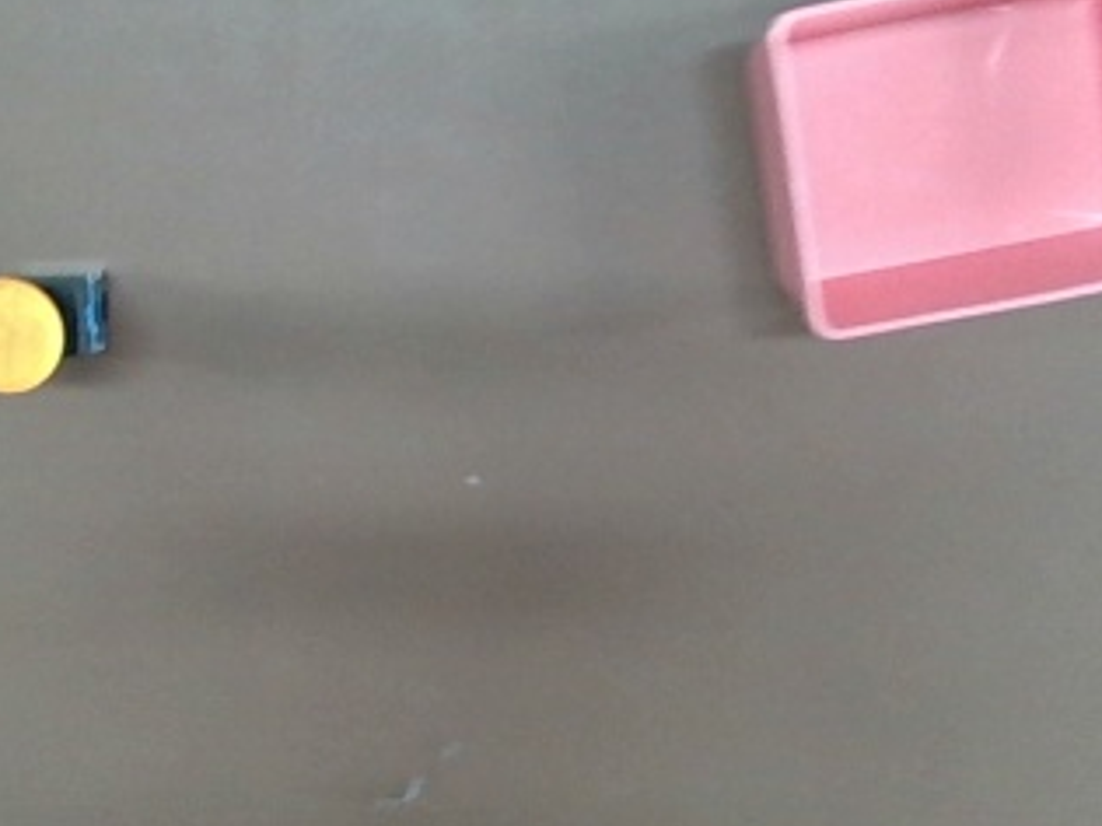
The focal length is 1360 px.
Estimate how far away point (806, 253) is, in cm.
45.1
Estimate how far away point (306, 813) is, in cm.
56.7
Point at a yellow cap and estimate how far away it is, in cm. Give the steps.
Position in the image: (5, 327)
Endpoints: (6, 278), (6, 393)
Apparent size = 393 - 278 = 115 px
True size ≈ 3.9 cm
Distance from the camera = focal length × true size / apparent size = 1360 × 3.9 / 115 = 46.1 cm
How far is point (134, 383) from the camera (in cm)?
53.3
